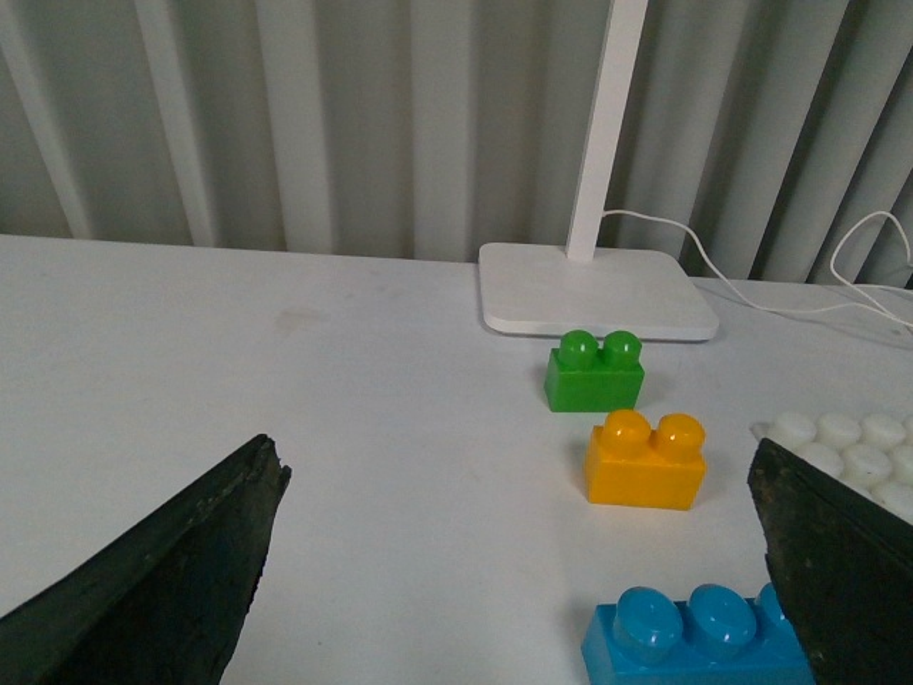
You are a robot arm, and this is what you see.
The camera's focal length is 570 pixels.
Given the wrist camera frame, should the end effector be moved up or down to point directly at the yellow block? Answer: Down
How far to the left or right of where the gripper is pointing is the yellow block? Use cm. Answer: 9.5 cm to the right
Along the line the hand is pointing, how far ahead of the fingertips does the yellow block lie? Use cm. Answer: 17.4 cm
